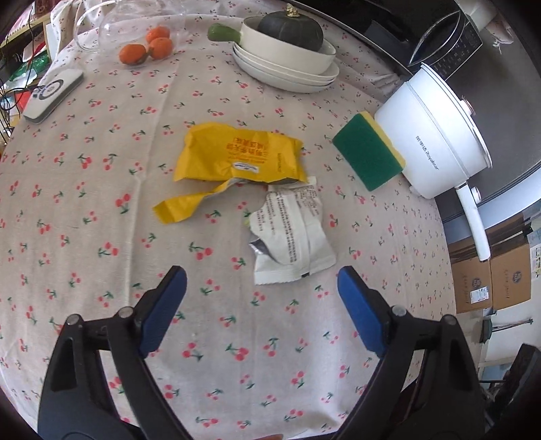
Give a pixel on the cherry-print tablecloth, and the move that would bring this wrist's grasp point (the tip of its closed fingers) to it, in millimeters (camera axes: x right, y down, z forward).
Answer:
(101, 210), offset (-131, -38, 3)

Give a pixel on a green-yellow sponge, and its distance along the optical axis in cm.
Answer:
[370,150], 21.9 cm

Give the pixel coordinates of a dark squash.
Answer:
(290, 33)

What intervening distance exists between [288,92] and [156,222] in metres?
0.26

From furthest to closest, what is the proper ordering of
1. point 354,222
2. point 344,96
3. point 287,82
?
point 344,96, point 287,82, point 354,222

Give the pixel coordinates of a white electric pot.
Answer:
(436,142)

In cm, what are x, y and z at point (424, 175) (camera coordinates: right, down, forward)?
(27.5, -6.4, 26.7)

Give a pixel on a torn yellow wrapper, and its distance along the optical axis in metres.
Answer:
(236,158), 0.188 metres

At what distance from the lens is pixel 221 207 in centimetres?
17.6

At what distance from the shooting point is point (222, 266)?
0.519 ft

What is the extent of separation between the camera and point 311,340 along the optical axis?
0.16m

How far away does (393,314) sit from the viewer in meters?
0.07

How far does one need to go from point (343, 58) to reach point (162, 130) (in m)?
0.40

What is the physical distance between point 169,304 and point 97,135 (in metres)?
0.18

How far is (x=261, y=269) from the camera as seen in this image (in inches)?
6.32

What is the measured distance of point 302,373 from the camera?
0.469 ft

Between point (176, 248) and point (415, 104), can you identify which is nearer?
point (176, 248)

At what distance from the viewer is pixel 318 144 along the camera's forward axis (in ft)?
0.79

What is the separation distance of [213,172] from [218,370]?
16.0 centimetres

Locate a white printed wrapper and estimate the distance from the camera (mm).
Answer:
[290,233], 162 mm

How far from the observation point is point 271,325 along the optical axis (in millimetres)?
153

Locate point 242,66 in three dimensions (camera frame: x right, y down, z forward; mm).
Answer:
(-27, -208, 241)

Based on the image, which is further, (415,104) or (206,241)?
(415,104)
